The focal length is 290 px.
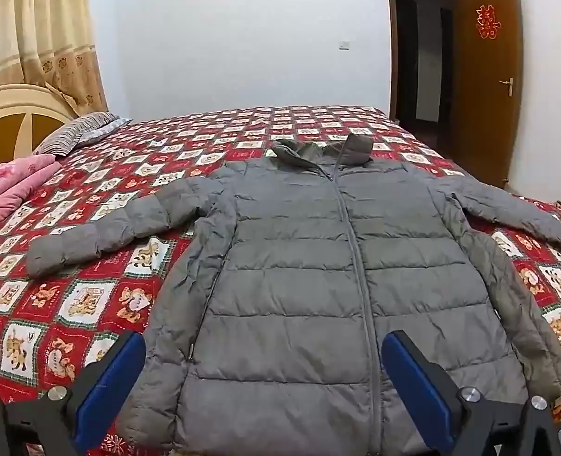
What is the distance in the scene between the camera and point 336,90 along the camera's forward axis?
2.02m

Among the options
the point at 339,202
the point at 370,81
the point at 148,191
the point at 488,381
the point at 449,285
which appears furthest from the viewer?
the point at 370,81

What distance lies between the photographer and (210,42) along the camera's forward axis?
180.1cm

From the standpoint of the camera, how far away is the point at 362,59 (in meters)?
1.87

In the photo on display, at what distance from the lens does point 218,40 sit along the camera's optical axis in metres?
1.80

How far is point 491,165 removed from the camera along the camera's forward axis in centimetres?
176.3

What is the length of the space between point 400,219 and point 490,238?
0.11m

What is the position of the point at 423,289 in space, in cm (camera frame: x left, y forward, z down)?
(-12.6, 22.4, 5.1)

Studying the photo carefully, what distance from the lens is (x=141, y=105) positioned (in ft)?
6.71

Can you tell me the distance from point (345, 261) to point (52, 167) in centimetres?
113.1

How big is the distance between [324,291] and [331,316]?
0.03 m

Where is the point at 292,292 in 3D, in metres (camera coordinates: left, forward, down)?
(-0.011, 0.237, 0.054)

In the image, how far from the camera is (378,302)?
0.721 feet

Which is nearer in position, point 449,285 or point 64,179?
point 449,285

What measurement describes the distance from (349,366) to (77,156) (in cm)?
133.2

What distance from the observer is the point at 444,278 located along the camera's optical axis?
0.759ft

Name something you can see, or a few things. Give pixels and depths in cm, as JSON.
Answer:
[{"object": "jacket", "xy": [306, 283], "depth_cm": 24.4}, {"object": "bed", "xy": [84, 302], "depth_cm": 29.1}]

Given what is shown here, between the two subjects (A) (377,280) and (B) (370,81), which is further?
(B) (370,81)
